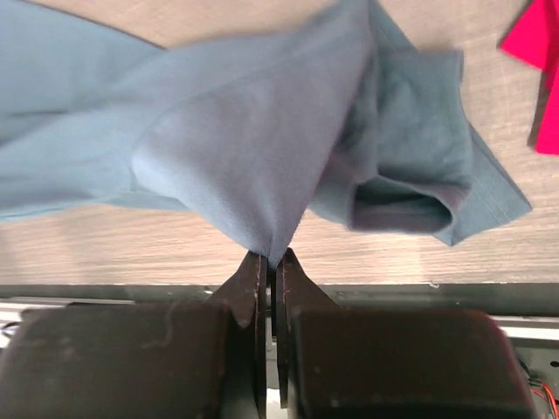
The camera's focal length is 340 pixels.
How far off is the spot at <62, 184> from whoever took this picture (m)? 0.368m
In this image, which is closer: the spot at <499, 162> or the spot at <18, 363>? the spot at <18, 363>
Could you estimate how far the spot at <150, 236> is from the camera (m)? 0.401m
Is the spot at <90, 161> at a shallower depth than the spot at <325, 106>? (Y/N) N
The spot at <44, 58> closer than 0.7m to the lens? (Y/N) Y
